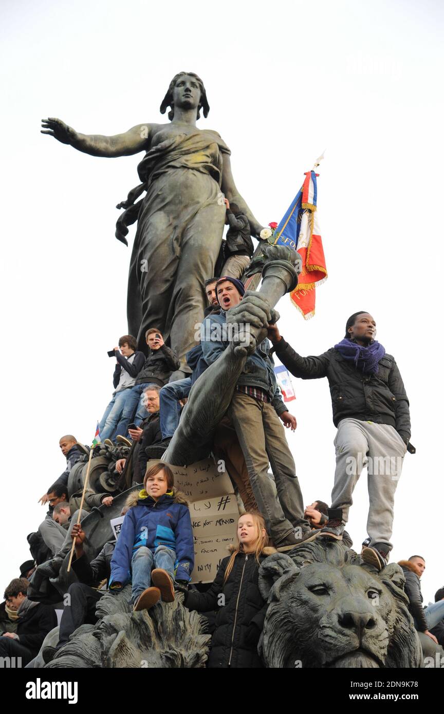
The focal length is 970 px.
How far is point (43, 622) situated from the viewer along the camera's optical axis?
9320 millimetres

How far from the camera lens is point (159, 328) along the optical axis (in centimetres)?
1338

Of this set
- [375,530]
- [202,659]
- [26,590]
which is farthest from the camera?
[26,590]

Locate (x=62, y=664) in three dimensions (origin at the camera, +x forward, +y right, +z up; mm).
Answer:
(6684, -1100, -2127)

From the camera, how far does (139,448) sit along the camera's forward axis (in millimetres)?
10062

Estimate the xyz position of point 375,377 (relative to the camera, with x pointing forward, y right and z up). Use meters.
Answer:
(8.82, 1.40, -0.19)

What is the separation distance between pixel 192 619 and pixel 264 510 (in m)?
1.12

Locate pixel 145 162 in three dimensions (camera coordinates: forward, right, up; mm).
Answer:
(13922, -1107, 2802)

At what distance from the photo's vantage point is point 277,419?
27.1ft

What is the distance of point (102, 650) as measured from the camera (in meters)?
6.69

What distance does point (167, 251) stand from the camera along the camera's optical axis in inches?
528

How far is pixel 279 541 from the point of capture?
746cm

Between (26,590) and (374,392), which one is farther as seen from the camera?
(26,590)

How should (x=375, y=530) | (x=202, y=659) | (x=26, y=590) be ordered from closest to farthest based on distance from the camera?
1. (x=202, y=659)
2. (x=375, y=530)
3. (x=26, y=590)

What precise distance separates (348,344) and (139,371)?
423 centimetres

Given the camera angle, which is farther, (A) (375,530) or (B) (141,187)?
(B) (141,187)

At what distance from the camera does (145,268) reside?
44.2 feet

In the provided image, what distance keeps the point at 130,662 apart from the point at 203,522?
176 cm

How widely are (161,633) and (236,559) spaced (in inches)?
30.0

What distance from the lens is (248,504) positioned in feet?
27.5

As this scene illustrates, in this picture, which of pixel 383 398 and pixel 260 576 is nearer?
pixel 260 576

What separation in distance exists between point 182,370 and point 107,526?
2735mm

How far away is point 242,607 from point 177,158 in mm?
8432
